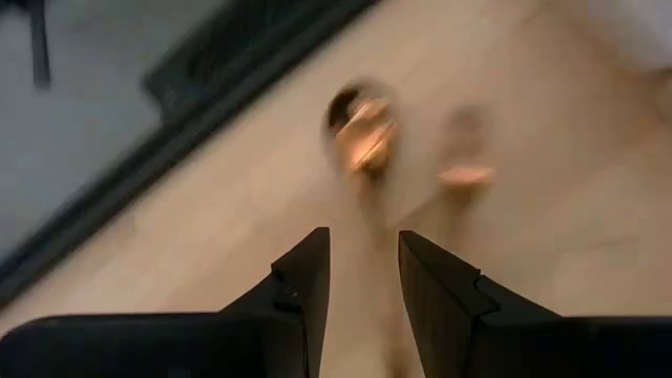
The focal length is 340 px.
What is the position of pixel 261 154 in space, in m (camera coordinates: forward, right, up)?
(0.217, -0.049, 0.024)

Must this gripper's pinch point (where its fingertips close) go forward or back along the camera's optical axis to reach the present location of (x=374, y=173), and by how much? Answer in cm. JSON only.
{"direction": "forward", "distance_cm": 10.0}

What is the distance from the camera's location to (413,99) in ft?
0.684

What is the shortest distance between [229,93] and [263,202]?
6.9 centimetres

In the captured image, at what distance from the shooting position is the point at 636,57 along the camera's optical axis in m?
0.191

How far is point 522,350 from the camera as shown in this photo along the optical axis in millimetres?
50

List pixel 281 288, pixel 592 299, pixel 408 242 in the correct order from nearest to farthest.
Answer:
pixel 281 288 → pixel 408 242 → pixel 592 299

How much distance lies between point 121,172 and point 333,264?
0.476 feet

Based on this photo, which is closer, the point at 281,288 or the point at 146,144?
the point at 281,288

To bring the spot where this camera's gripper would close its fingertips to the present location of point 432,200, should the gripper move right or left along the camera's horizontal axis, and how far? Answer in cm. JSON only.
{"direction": "right", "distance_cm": 4.7}

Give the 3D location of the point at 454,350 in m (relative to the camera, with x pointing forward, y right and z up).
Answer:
(0.071, 0.024, -0.033)

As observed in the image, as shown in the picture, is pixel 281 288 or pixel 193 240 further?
pixel 193 240

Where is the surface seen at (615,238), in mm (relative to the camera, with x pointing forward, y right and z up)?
(198, 163, -27)

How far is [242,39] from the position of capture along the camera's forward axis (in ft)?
0.706

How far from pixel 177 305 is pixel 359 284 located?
0.121 meters

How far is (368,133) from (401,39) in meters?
0.063

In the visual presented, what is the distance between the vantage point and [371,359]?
212 millimetres

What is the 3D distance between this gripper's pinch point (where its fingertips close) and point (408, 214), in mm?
105

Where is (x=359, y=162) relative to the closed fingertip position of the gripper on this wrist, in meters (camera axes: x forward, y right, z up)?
(0.093, 0.002, 0.037)

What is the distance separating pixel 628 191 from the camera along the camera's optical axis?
0.197 m

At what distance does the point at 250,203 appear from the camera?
0.219 meters

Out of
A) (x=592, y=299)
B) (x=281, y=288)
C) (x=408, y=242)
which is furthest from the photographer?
(x=592, y=299)

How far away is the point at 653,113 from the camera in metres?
0.195

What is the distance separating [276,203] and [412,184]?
85 mm

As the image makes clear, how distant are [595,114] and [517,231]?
82 mm

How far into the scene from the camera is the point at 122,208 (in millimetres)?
224

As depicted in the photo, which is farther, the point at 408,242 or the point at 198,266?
the point at 198,266
